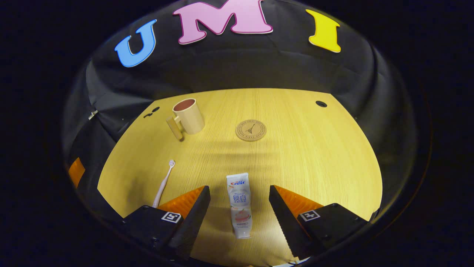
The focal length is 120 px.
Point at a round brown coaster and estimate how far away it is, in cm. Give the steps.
Pixel: (250, 129)
Endpoints: (235, 130), (265, 130)
Size in the image = 265 - 235 = 30 px
True size: about 9.3 cm
Distance = focal length * true size / size in the image = 120 * 9.3 / 30 = 37.2 cm
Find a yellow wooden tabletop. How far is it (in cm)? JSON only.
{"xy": [314, 155], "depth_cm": 26.3}
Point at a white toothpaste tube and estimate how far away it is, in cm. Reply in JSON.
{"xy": [239, 205], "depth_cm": 20.0}
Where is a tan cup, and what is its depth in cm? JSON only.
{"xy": [188, 116], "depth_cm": 33.3}
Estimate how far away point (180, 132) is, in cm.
33.7
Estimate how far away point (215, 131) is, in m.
0.383
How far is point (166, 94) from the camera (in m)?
0.597
